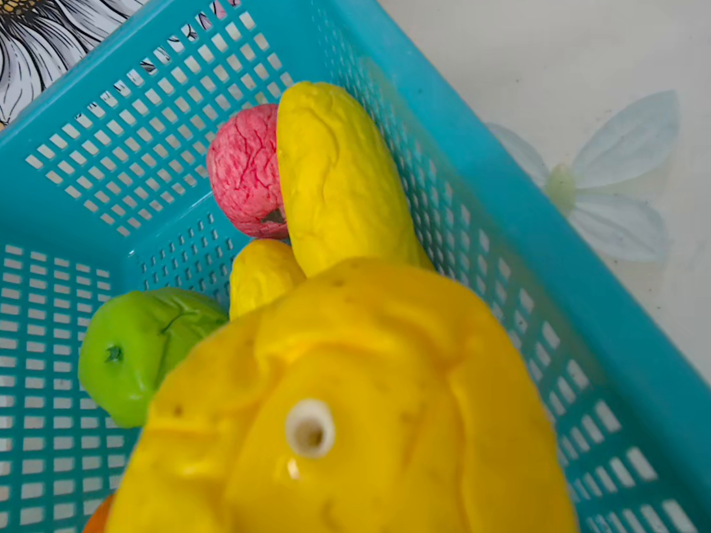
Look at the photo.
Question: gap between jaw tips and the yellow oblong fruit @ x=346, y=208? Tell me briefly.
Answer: roughly 91 mm

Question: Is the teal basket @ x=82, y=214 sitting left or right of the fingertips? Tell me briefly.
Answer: For the teal basket @ x=82, y=214, it's left.

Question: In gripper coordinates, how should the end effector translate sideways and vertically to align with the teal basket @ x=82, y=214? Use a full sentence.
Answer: It's 190 mm to the left and 29 mm down in the gripper's frame.

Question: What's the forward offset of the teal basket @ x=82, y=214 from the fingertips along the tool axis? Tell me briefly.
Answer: Approximately 219 mm.

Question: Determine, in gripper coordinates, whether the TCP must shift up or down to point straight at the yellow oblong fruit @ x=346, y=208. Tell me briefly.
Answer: Go up.

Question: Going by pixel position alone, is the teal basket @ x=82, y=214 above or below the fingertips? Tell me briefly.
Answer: The teal basket @ x=82, y=214 appears above the fingertips in the shot.

